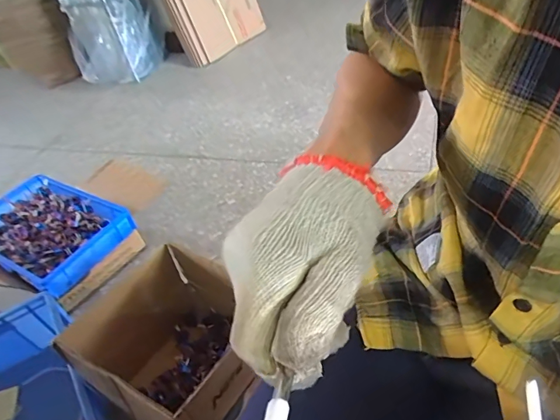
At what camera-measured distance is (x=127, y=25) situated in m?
2.16

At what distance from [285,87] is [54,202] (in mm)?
1130

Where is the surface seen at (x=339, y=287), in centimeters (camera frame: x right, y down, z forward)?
(3.1, 4.0, 21.7)

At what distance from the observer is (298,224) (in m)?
0.23

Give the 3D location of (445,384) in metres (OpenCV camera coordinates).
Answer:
(0.151, 0.159, 0.363)

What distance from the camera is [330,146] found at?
0.29 meters

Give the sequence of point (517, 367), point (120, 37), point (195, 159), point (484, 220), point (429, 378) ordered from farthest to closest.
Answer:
point (120, 37)
point (195, 159)
point (429, 378)
point (517, 367)
point (484, 220)

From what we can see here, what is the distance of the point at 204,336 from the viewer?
1063 mm

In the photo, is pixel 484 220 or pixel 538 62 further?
pixel 484 220

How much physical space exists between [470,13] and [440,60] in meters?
0.06

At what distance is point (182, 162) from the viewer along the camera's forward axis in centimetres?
170.5

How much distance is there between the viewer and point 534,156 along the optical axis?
0.23 m

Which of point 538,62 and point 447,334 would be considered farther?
point 447,334

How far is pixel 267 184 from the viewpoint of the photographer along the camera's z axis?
5.020ft

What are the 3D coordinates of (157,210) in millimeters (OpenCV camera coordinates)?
(-392, 7, 1454)

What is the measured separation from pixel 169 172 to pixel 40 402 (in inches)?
34.08

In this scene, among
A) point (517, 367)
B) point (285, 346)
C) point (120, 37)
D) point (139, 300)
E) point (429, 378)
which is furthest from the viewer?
point (120, 37)

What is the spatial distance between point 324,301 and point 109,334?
858mm

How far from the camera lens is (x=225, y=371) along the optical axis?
2.541 ft

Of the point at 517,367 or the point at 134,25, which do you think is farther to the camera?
the point at 134,25

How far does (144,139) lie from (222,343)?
105.4cm

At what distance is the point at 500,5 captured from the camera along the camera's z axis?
0.727 feet

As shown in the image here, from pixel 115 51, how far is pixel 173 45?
1.162ft
